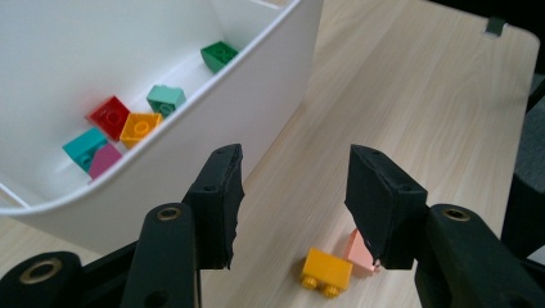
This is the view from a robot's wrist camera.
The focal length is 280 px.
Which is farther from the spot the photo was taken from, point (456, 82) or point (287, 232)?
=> point (456, 82)
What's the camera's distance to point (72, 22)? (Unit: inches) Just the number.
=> 9.0
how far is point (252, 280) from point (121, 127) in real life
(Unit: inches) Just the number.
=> 7.6
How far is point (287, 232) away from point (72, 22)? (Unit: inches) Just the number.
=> 9.8
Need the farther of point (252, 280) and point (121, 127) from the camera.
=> point (121, 127)
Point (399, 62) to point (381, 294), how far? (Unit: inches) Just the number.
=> 11.2
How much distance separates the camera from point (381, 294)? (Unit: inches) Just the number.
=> 8.4
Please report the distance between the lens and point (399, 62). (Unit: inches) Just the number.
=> 14.2
